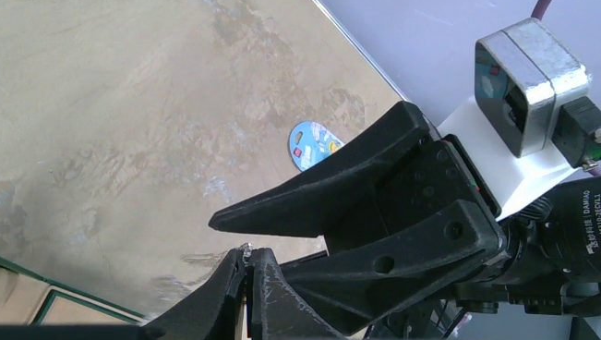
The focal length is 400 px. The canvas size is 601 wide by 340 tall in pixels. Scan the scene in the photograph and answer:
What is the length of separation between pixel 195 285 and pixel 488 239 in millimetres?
338

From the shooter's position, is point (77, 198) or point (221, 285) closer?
point (221, 285)

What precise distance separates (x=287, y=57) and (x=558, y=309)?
0.443m

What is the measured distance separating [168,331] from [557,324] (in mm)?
894

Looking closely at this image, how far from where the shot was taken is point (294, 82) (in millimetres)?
571

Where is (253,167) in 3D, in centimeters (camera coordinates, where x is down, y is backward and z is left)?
(-0.2, -50.0, 6.0)

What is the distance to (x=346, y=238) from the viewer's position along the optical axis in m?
0.235

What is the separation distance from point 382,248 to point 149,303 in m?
0.305

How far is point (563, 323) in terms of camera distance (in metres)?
0.770

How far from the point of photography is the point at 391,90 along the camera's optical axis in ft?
2.253

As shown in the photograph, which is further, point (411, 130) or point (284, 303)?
point (411, 130)

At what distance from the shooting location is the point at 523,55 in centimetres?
15.7

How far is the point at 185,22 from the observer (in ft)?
1.638

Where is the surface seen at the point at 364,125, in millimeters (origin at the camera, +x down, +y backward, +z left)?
(-68, -627, -97)

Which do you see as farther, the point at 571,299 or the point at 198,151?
the point at 198,151

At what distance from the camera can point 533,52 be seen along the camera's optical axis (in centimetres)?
15.7

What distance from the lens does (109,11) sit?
448mm

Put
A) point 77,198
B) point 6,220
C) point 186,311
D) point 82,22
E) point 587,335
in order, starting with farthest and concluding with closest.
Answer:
1. point 587,335
2. point 82,22
3. point 77,198
4. point 6,220
5. point 186,311

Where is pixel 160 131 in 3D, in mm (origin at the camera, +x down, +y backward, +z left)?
(-44, -445, 161)

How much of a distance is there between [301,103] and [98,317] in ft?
1.226

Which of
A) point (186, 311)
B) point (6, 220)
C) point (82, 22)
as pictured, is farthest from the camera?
point (82, 22)

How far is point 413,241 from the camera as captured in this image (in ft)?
0.565

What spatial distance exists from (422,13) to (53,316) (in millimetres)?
616
